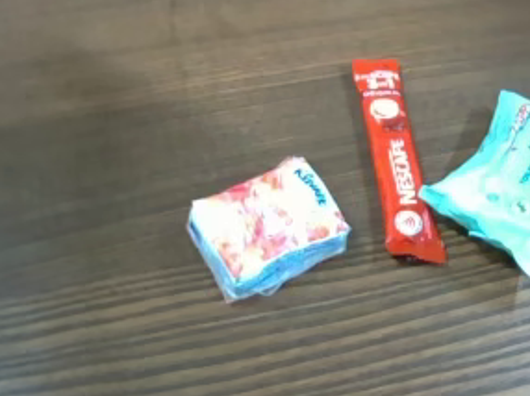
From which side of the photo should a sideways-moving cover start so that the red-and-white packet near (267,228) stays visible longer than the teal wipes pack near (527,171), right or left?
Right.
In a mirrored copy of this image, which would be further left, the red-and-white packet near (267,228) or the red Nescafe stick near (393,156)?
The red Nescafe stick.
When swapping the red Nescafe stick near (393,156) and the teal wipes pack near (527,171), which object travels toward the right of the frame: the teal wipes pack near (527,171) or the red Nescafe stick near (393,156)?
The red Nescafe stick.
